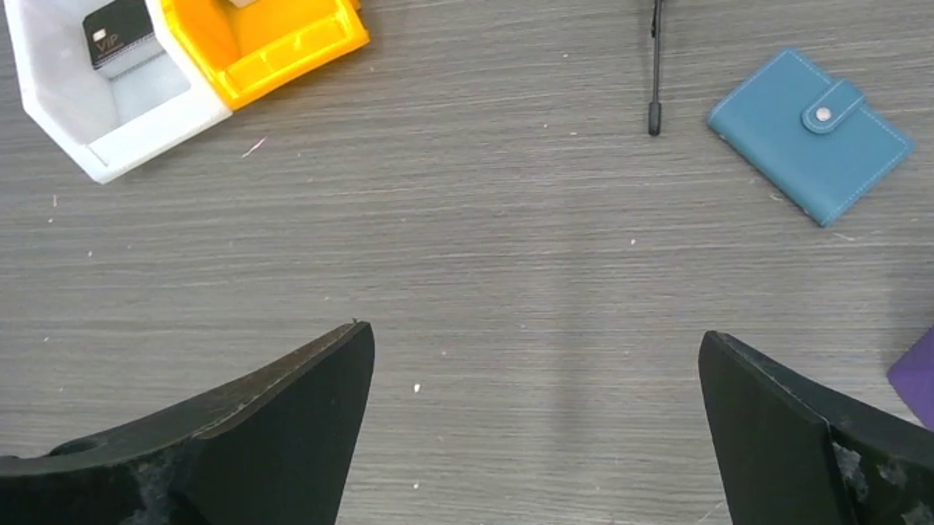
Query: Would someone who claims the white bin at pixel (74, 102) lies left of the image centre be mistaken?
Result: no
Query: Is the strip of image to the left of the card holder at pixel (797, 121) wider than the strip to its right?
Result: yes
